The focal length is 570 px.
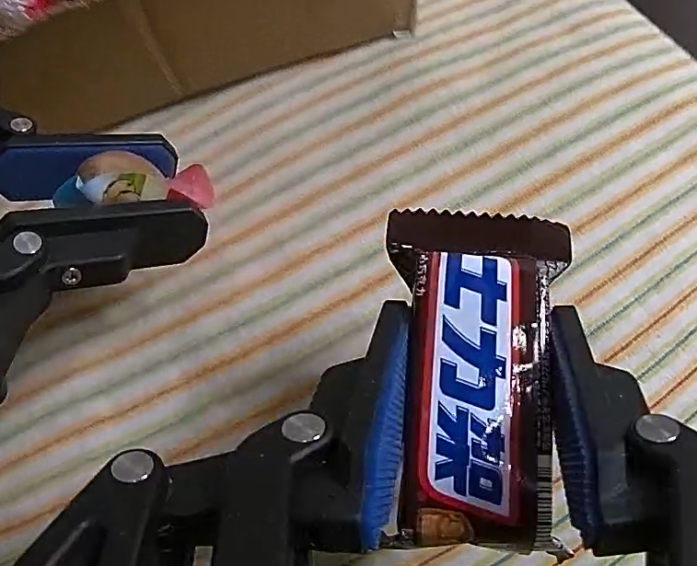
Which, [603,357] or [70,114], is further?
[70,114]

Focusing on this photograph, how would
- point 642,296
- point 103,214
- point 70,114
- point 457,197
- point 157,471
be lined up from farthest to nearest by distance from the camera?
point 70,114
point 457,197
point 642,296
point 103,214
point 157,471

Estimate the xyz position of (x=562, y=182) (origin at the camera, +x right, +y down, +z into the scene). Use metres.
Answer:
(0.068, -0.032, 0.171)

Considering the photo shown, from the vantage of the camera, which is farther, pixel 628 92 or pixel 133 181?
pixel 628 92

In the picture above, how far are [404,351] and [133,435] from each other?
9.8cm

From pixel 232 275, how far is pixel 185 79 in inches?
3.17

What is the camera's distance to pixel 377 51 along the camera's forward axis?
0.688ft

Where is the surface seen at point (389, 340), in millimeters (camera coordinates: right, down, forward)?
(7, 11, 105)

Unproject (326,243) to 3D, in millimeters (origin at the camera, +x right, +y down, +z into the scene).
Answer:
(-7, -12, 176)

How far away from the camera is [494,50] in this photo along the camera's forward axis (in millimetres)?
201

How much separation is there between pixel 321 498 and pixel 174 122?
174 mm

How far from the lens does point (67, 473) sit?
0.505 ft

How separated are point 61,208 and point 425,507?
10.2cm

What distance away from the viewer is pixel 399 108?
0.639 feet

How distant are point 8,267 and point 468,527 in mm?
100

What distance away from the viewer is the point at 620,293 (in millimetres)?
153

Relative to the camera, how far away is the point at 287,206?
0.18 meters

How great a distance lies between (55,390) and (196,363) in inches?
2.05

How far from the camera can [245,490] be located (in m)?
0.07

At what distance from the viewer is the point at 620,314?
15.0 centimetres

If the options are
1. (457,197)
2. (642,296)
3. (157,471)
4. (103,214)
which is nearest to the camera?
(157,471)

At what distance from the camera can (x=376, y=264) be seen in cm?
17.1

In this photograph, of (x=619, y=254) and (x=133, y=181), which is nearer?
(x=133, y=181)
